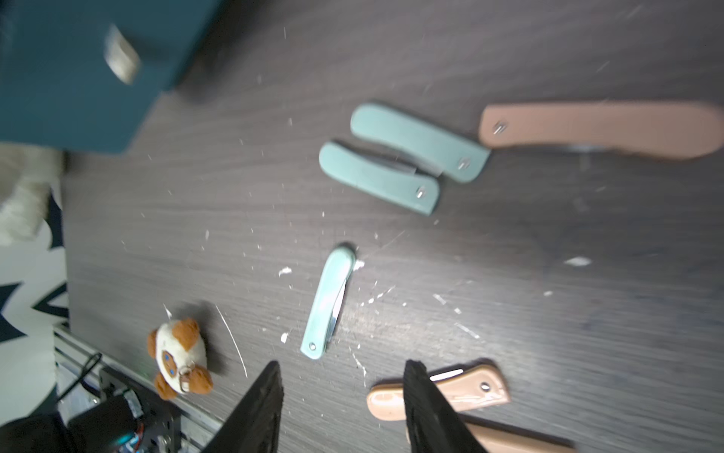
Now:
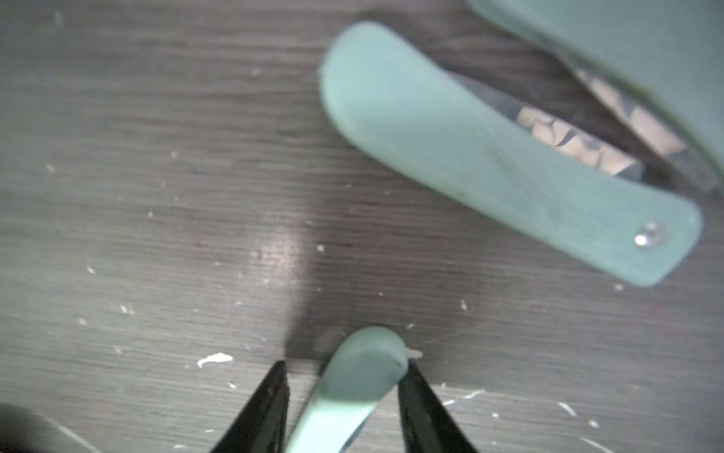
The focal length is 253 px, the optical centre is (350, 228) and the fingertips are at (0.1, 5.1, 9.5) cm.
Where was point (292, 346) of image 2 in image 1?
[313, 261]
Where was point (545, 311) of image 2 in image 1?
[409, 236]
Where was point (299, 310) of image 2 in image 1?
[316, 243]
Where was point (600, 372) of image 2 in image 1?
[445, 271]
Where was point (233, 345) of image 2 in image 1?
[292, 262]
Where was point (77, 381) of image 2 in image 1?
[235, 286]
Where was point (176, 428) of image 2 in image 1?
[264, 316]
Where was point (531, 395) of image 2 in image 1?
[417, 288]
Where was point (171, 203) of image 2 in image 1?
[280, 203]
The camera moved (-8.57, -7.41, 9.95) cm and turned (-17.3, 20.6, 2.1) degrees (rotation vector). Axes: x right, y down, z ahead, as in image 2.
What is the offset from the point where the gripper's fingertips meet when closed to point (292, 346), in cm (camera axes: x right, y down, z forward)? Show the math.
Match in image 1: (313, 261)
Lens distortion: small
Corrected for the turn = (313, 261) rotated by (17.3, -20.6, -2.1) degrees = (209, 186)
Disparity in y = 186 - 346 = -160 px
Pixels from centre = 186 - 228 = -42 px
Depth = (focal length * move down - pixels from centre * move ahead) / disparity = (253 * (-7.41) - (-42) * 9.95) / (-160) = (-1874.73 - (-417.9)) / (-160) = -1456.83 / (-160) = 9.1 cm
Right of the camera ≈ -2.1 cm
Down from the camera ≈ 3.9 cm
From the fingertips = (right, down, depth) - fingertips = (-2.1, 3.9, 9.1) - (0.1, 5.1, 9.5) = (-2.2, -1.2, -0.4) cm
Between the fingers? maybe
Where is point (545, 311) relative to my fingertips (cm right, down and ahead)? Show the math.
Match in image 1: (409, 236)
Lens distortion: small
Corrected for the turn = (409, 236) rotated by (17.3, -20.6, -2.1) degrees = (315, 157)
Disparity in x = 315 - 545 = -230 px
Pixels from centre = 315 - 350 = -35 px
Depth = (focal length * move right - pixels from centre * move ahead) / disparity = (253 * (-8.57) - (-35) * 9.95) / (-230) = (-2168.21 - (-348.25)) / (-230) = -1819.96 / (-230) = 7.9 cm
Right of the camera ≈ 6.1 cm
Down from the camera ≈ 2.4 cm
From the fingertips = (right, down, depth) - fingertips = (6.1, 2.4, 7.9) - (0.1, 5.1, 9.5) = (6.0, -2.7, -1.6) cm
Between the fingers? no
